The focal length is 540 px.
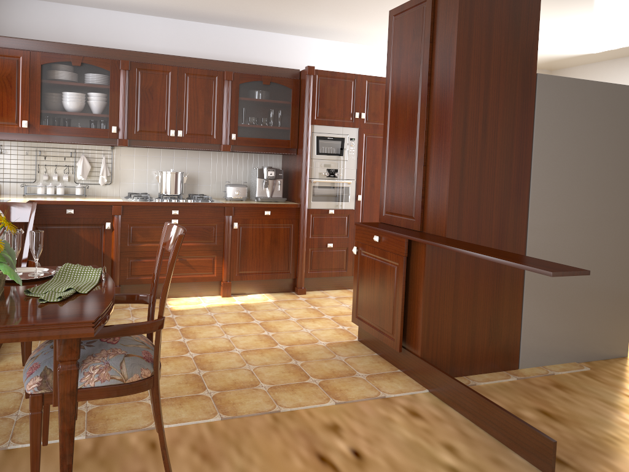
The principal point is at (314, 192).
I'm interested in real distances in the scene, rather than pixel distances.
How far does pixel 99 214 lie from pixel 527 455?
342cm

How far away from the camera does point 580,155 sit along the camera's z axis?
3315 mm

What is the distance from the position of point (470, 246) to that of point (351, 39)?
3.35 metres

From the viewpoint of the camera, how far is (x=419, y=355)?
2.97 m

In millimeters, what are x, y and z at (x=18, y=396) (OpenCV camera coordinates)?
(-1413, 973, 2588)

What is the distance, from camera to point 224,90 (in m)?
4.70

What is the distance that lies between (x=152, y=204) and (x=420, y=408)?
269cm

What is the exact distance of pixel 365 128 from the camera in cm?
510

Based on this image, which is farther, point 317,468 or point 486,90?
point 486,90

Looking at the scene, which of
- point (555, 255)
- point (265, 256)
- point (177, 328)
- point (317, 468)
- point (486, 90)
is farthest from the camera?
point (265, 256)

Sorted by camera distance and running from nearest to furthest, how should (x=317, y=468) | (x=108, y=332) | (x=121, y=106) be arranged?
(x=108, y=332) → (x=317, y=468) → (x=121, y=106)

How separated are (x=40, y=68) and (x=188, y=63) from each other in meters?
1.13

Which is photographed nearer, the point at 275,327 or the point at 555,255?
the point at 555,255

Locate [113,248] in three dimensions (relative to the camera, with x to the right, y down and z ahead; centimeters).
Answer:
(-159, 45, 431)

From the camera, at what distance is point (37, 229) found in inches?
163

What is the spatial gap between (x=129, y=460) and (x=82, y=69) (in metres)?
3.17

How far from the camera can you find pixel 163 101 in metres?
4.52

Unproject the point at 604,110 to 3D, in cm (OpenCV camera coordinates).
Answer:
(180, -51, 337)

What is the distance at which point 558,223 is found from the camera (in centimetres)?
328

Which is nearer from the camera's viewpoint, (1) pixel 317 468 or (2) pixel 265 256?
(1) pixel 317 468

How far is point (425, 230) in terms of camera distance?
317 centimetres

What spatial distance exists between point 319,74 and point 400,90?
1.61m

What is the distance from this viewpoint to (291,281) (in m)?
4.94
